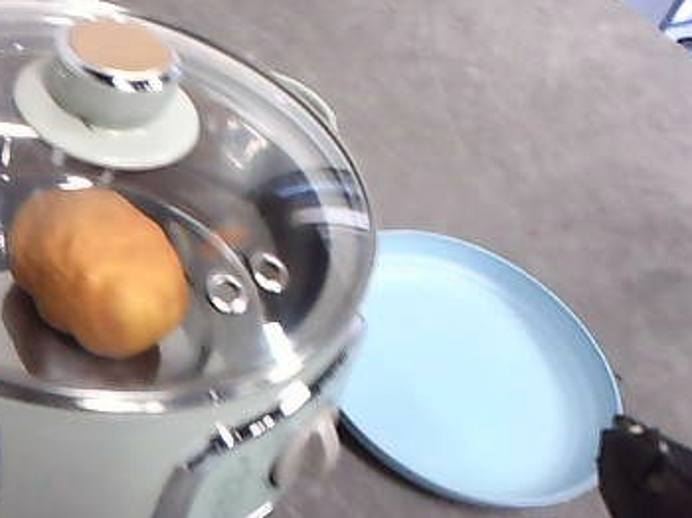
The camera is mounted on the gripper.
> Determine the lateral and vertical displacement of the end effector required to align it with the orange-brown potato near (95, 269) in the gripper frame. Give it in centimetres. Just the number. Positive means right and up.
(-8.7, -6.0)
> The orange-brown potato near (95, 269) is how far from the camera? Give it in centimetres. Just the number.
37.6
